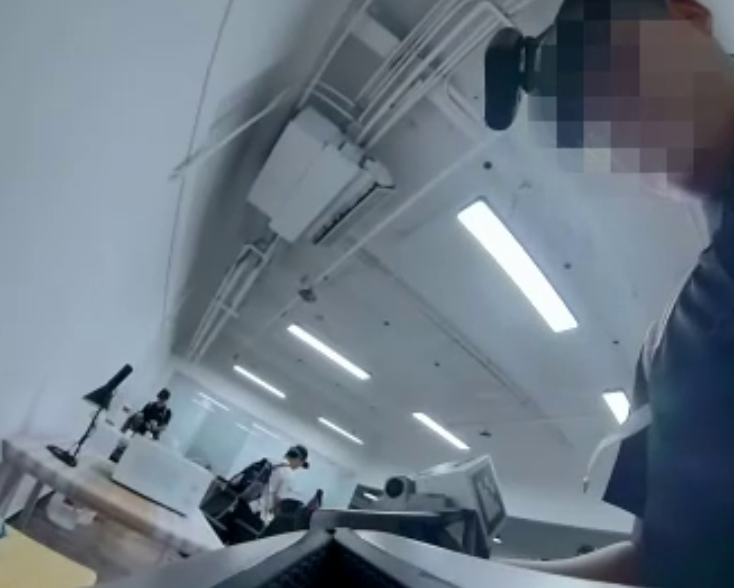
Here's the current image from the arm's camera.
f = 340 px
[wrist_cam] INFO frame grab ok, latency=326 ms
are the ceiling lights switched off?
No, they're on.
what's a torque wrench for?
It tightens a bolt or nut to a set torque so it isn't too loose or too tight.
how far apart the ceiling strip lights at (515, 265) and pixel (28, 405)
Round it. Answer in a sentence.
Pixel (28, 405) lies at a distance from the ceiling strip lights at (515, 265) of about 2.8 meters.
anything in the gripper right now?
Nothing that I can see.
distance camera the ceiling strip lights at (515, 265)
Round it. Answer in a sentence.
The distance from the camera to the ceiling strip lights at (515, 265) comes out to 2.2 meters.
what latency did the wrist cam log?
The wrist cam logged a latency of 326 ms.
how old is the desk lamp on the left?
I can't tell the lamp's age from a photo.
